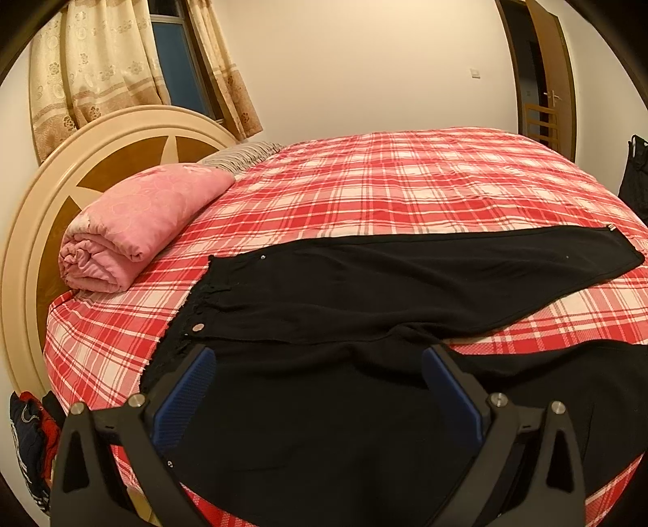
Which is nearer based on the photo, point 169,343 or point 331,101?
point 169,343

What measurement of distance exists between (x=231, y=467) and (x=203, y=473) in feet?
0.097

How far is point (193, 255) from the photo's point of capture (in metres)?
0.487

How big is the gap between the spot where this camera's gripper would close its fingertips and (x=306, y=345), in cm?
11.3

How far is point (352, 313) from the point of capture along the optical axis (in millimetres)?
256

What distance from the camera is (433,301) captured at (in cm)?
25.8

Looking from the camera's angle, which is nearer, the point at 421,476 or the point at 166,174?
the point at 421,476

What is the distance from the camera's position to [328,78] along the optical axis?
149.0 cm

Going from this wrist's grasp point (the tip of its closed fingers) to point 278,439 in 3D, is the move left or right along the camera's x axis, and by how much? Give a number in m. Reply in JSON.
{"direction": "left", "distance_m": 0.032}

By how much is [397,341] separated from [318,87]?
202.7 centimetres

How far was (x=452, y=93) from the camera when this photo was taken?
143.8 cm

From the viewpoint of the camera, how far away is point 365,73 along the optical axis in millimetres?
1459

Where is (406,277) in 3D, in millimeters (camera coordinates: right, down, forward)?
(113, 1, 297)

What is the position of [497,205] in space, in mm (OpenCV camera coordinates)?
(358, -142, 383)

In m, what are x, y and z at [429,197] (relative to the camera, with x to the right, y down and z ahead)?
(0.241, -0.169, 0.470)

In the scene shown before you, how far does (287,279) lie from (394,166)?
534mm

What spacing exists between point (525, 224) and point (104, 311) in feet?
2.919

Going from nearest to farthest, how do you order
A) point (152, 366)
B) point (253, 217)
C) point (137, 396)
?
point (137, 396)
point (152, 366)
point (253, 217)

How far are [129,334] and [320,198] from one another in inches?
19.18

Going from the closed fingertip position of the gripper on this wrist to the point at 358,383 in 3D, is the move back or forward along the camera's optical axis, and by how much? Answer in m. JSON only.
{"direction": "forward", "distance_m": 0.068}

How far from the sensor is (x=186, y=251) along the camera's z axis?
52.2 centimetres

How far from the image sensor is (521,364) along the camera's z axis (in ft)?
0.526

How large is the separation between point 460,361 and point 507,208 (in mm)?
363

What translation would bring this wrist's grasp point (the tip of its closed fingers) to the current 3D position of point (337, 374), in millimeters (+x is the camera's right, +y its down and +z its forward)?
(19, 53, 79)

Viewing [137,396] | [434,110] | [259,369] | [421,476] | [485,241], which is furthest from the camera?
[434,110]

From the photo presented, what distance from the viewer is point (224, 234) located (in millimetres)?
539

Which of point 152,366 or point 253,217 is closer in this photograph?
point 152,366
